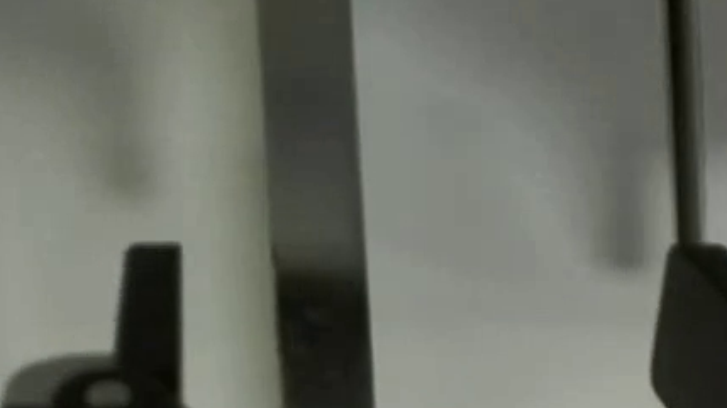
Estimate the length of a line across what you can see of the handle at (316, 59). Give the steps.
Real size: about 1.3 cm
Edge pixels: (260, 63), (353, 57)
Size in pixels = sqrt((353 - 260)^2 + (63 - 57)^2) = 93 px
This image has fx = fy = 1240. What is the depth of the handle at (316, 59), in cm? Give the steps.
Depth = focal length * real size / size in pixels = 1240 * 1.3 / 93 = 17.3 cm
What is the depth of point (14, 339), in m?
0.199
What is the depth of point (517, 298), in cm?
19.1
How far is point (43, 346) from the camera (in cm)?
19.8
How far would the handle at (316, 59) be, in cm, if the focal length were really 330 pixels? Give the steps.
Depth = focal length * real size / size in pixels = 330 * 1.3 / 93 = 4.6 cm
